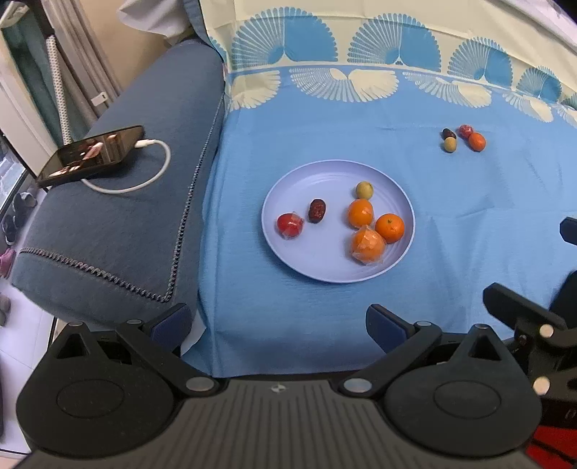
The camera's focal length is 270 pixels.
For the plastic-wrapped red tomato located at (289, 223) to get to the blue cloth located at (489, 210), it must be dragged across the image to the right.
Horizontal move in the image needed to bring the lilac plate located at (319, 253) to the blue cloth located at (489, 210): right.
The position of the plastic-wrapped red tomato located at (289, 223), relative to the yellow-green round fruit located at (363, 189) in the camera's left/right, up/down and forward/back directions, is 10.5 centimeters left, 5.1 centimeters down and 2.5 centimeters back.
